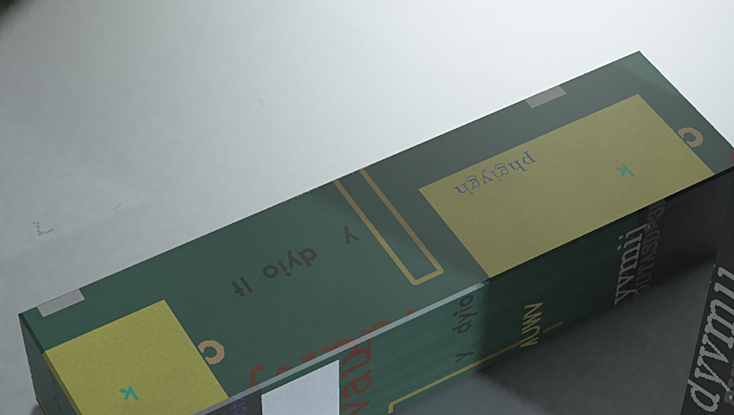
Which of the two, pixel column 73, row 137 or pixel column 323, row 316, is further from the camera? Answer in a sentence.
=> In terms of distance to the camera, between pixel column 73, row 137 and pixel column 323, row 316 the larger belongs to pixel column 73, row 137.
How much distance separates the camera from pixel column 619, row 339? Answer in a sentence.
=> The range from the camera to pixel column 619, row 339 is 0.471 metres.
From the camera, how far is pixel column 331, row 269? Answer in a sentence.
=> In this image, the depth of pixel column 331, row 269 is roughly 0.440 metres.
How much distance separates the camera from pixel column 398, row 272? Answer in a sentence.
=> Seen from the camera, pixel column 398, row 272 lies at a depth of 0.439 metres.
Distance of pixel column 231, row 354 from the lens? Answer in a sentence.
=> Pixel column 231, row 354 sits 0.423 metres from the camera.
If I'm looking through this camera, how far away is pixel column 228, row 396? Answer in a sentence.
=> The image puts pixel column 228, row 396 at a depth of 0.416 metres.
